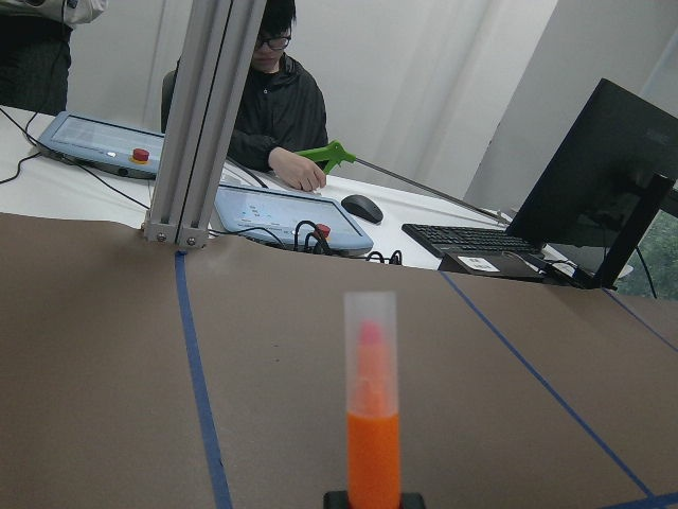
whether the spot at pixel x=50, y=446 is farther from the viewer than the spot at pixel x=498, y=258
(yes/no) no
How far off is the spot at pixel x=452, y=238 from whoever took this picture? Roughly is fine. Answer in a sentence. I'd estimate 121 cm.
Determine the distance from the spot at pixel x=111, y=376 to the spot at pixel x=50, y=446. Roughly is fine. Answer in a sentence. It's about 7 cm.
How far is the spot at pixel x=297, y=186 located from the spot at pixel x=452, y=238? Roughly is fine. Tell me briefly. Somewhere around 40 cm.
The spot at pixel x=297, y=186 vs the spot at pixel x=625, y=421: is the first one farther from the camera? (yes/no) yes
